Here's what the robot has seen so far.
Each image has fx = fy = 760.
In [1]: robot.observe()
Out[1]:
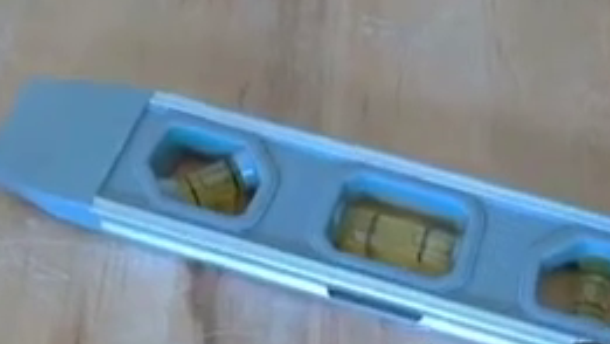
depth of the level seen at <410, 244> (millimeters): 196
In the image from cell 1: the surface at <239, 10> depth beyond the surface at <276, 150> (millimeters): 48
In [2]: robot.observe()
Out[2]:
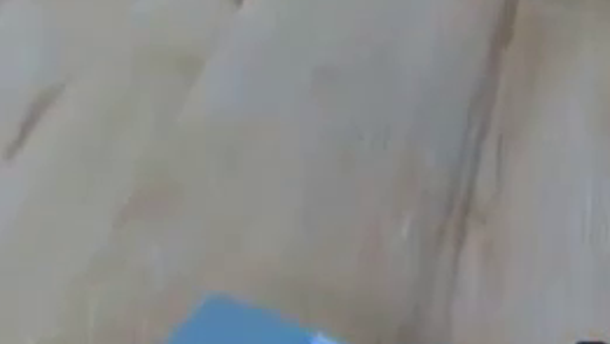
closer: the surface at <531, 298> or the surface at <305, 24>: surface at <531, 298>
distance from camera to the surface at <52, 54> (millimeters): 336
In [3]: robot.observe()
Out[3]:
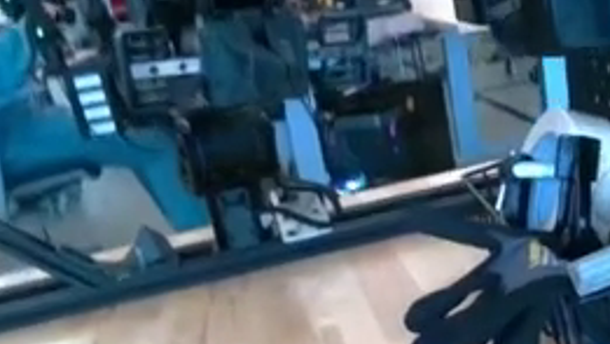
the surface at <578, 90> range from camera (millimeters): 551
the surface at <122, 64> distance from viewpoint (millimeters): 546
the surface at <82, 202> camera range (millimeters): 2902
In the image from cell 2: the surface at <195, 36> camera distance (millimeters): 358
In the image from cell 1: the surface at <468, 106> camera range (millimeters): 231
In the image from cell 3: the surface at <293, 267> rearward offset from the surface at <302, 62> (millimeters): 149
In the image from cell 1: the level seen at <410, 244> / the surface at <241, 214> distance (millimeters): 44
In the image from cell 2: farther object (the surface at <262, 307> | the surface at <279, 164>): surface at <279, 164>
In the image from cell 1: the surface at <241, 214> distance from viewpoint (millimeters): 201
